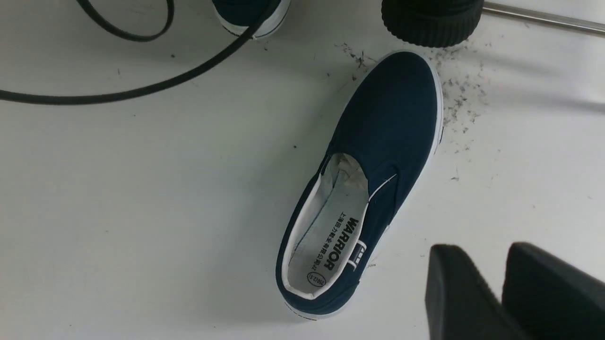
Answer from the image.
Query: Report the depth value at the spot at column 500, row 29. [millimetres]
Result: ~481 millimetres
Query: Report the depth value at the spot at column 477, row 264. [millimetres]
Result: ~395 millimetres
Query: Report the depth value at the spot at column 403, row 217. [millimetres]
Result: ~414 millimetres
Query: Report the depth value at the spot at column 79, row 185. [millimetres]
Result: ~447 millimetres
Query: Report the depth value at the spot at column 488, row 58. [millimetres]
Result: ~469 millimetres
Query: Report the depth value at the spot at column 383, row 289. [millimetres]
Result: ~392 millimetres
